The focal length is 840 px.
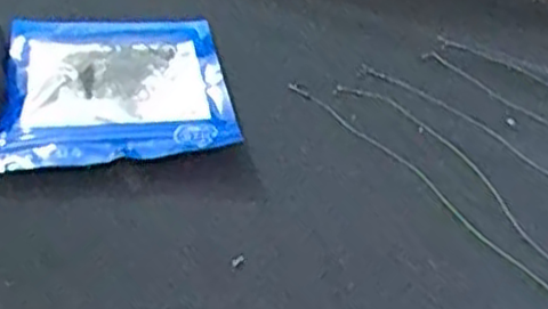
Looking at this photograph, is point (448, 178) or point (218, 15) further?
point (218, 15)

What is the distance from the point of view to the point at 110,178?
0.328 m

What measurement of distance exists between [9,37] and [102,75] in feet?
0.203

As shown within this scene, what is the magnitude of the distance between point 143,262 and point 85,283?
0.022 meters

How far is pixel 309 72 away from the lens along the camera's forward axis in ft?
1.360

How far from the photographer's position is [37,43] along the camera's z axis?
1.370ft

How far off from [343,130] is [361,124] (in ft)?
0.038

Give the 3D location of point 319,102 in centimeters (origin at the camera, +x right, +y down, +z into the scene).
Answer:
(2.1, -2.4, 39.1)

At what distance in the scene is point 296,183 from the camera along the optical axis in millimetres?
328

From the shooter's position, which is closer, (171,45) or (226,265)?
(226,265)

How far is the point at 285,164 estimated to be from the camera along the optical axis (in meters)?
0.336

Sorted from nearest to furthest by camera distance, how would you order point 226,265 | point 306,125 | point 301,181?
point 226,265 → point 301,181 → point 306,125

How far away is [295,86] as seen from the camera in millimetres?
401

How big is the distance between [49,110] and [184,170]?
0.252ft

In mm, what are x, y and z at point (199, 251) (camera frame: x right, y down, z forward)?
(-26, 34, 294)

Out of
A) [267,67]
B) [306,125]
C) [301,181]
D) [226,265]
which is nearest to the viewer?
[226,265]

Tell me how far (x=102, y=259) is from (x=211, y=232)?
0.040 meters

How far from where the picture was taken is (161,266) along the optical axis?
0.289m

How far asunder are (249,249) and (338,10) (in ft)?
0.690

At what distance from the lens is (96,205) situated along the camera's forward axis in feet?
1.044

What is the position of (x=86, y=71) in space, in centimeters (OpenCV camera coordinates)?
(-8.7, -3.8, 39.0)

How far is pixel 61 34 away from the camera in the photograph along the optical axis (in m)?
0.431

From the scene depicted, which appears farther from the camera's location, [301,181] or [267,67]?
[267,67]
